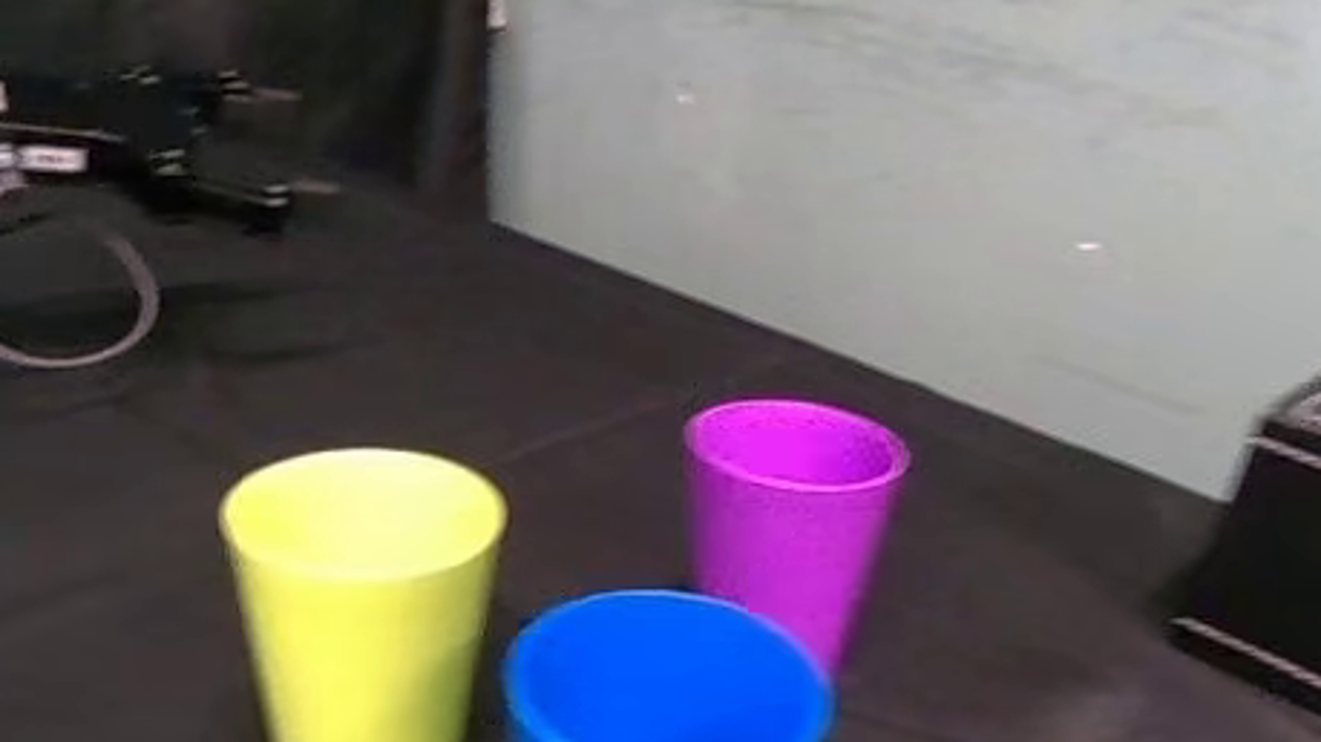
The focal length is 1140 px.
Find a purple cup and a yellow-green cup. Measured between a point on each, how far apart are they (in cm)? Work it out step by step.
Purple cup: pixel (755, 542), depth ≈ 31.8 cm
Yellow-green cup: pixel (358, 547), depth ≈ 30.0 cm
Difference across the image ≈ 10.6 cm
Depth difference = 31.8 - 30.0 = 1.8 cm
Distance = √(difference across the image² + depth difference²) = √(10.6² + 1.8²) = 10.8 cm
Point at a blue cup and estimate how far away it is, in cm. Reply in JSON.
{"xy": [672, 714], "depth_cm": 26.0}
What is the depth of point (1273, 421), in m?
0.371
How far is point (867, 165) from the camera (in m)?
0.899
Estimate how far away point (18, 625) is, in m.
0.344
